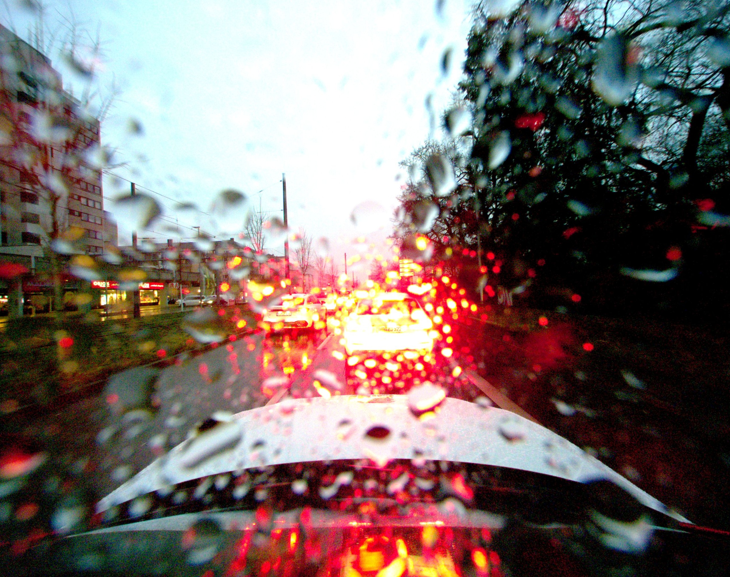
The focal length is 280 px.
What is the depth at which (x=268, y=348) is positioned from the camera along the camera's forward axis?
973 centimetres

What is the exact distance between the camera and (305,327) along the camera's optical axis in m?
9.87

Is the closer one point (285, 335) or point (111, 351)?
point (111, 351)

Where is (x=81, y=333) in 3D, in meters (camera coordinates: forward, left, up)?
(11.50, 11.54, -1.80)

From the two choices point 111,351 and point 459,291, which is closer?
point 111,351

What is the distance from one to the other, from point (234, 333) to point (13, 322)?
3361 cm

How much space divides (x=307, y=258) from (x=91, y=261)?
33.2 m

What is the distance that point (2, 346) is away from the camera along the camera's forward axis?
8.89 m

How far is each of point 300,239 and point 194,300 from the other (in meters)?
35.8

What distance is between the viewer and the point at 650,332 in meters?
4.55

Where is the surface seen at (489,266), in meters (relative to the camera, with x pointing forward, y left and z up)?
(14.37, -6.42, 1.11)

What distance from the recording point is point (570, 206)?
7698mm

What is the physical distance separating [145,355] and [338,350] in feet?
15.7

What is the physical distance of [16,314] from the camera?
30573 millimetres

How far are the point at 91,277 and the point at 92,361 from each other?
44.1 metres

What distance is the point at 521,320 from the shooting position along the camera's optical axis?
8.49 metres

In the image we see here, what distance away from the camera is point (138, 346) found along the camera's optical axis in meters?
7.61

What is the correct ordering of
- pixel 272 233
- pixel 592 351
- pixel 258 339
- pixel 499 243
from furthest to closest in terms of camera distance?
pixel 272 233 > pixel 499 243 > pixel 258 339 > pixel 592 351

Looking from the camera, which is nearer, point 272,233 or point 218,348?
point 218,348

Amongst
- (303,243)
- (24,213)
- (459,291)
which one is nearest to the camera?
(459,291)

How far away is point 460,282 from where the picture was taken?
65.2ft

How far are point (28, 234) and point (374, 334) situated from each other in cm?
5871

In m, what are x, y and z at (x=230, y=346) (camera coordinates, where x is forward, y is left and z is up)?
(8.03, 3.86, -1.64)
